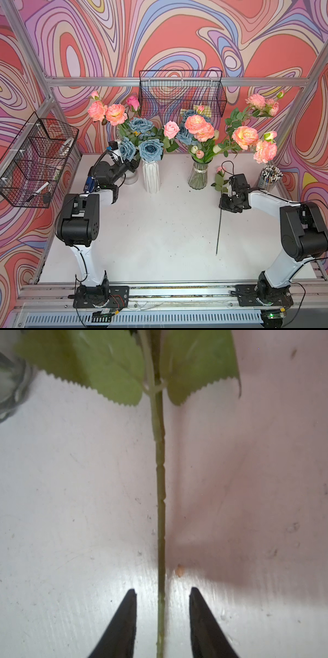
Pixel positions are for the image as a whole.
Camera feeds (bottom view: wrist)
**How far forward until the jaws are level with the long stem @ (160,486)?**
about 3.5 cm

